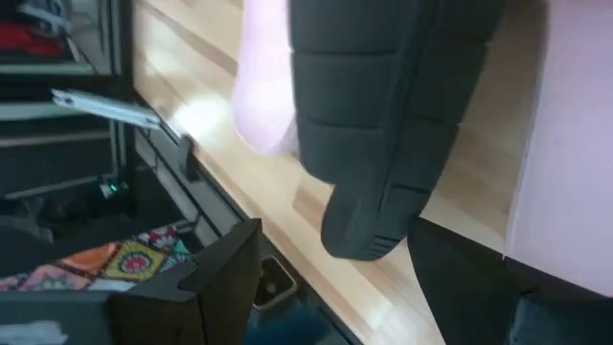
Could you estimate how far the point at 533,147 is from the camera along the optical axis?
0.129m

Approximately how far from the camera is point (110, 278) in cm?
200.6

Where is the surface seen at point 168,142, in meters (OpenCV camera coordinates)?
(-0.202, -0.046, 0.450)

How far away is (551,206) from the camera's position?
0.399 feet

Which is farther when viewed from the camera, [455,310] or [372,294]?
[372,294]

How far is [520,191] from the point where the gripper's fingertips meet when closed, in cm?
8.9

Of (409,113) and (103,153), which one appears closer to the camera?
(409,113)

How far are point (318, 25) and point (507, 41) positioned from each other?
10.4cm

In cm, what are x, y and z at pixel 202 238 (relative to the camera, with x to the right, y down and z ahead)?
(-87.0, 53.0, 258.4)

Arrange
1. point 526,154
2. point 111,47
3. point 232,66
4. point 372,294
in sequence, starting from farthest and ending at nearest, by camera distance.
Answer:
point 111,47, point 232,66, point 372,294, point 526,154

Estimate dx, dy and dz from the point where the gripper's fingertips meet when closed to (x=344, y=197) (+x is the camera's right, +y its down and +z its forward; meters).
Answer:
(0.003, -0.010, 0.004)

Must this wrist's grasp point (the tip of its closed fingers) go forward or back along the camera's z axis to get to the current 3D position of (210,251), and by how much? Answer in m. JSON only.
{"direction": "back", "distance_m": 0.033}

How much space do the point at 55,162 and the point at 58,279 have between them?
3.808 ft

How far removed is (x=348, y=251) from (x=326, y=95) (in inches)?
2.67

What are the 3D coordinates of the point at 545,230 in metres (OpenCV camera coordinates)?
(0.096, 0.023, 0.125)

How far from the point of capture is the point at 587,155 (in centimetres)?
11.3

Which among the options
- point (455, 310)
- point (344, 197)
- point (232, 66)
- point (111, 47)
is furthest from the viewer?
point (111, 47)

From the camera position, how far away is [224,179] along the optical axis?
0.349 metres

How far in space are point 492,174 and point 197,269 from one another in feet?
0.471

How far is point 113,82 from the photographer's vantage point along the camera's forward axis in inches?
19.51

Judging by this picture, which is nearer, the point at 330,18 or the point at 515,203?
the point at 330,18

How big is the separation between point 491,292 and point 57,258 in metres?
2.639

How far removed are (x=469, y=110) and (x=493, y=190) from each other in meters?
0.041

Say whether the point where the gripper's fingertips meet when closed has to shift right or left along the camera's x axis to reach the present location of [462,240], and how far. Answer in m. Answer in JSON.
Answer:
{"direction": "right", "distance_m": 0.032}

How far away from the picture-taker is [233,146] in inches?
12.63

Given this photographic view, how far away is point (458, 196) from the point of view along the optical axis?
0.166 meters

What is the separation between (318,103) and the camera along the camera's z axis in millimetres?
92
